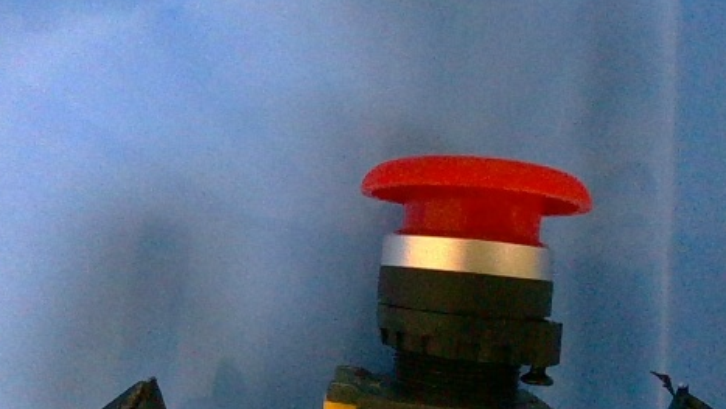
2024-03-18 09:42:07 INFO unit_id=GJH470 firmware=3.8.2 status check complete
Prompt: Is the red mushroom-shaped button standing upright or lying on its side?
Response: The button is standing upright.

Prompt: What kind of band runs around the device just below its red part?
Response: A shiny silver band

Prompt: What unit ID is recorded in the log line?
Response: The unit ID recorded is GJH470.

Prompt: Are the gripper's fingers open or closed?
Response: Open

